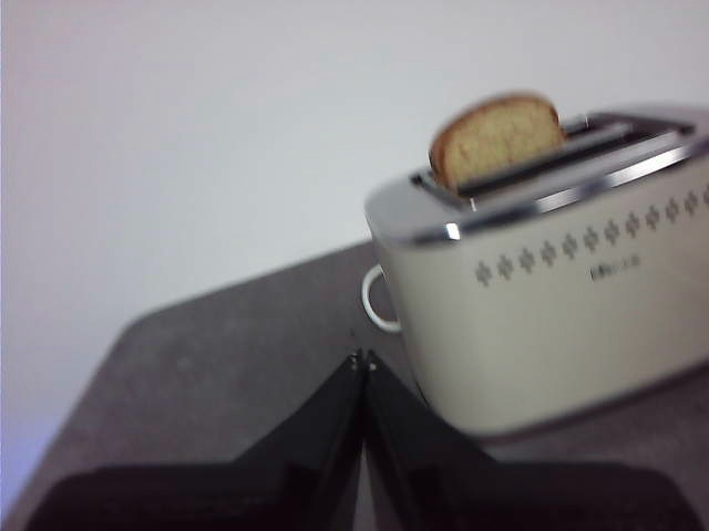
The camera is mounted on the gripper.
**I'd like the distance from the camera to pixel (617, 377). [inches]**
14 in

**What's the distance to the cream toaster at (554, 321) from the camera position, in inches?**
13 in

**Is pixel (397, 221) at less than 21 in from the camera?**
yes

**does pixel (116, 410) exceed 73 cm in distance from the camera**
no

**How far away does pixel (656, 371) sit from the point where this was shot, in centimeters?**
35 cm

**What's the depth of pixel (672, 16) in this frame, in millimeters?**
777 mm

